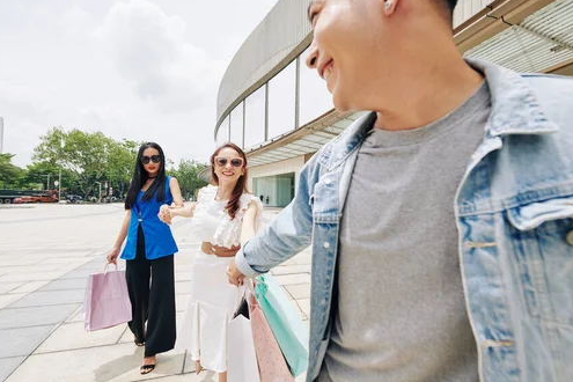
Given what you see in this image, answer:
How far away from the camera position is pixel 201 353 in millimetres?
2174

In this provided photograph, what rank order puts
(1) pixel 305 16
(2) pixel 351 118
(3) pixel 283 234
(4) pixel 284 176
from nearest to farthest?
(3) pixel 283 234
(2) pixel 351 118
(1) pixel 305 16
(4) pixel 284 176

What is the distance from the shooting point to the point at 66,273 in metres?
5.86

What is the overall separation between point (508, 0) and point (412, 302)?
5.83 m

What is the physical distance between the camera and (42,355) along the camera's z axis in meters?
2.97

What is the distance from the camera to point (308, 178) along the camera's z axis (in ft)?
3.90

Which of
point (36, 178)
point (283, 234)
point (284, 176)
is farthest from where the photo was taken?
point (36, 178)

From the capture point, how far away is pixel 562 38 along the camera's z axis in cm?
552

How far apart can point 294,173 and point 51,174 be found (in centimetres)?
5331

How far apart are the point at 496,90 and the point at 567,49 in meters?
7.74

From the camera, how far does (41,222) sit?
15.0 metres

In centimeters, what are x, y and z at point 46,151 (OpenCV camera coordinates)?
(-3123, -525, 4260)

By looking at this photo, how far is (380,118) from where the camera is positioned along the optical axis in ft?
3.07

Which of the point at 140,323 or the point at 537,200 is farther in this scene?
the point at 140,323

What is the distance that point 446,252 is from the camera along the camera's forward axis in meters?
0.72

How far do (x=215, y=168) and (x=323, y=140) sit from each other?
15.0 meters

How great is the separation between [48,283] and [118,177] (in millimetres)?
52438

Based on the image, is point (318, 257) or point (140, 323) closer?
point (318, 257)

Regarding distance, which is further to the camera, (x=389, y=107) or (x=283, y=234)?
(x=283, y=234)

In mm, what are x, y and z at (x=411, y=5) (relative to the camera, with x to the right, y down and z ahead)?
(316, -468, 768)

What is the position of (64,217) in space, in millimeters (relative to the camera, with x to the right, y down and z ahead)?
(-12830, 1506, 18837)

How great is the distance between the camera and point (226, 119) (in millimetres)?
37296

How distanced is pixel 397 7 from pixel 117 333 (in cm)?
395
